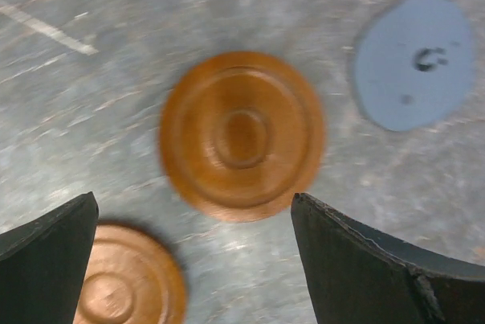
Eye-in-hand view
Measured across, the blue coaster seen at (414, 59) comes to 84 millimeters.
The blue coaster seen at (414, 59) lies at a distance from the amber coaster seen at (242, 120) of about 125 millimeters.
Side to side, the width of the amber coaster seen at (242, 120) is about 106 millimeters.
